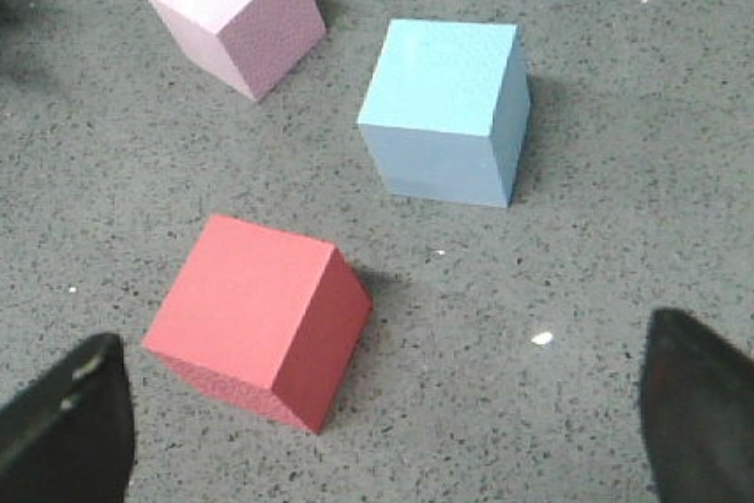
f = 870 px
Query: Does shifting the gripper rightward move it away from the pink cube at (x=235, y=2)? Reply YES or NO.
Result: YES
Query: Would 70 cm of travel straight ahead put the fingertips further forward than the pink cube at (x=235, y=2)? Reply YES or NO.
Result: YES
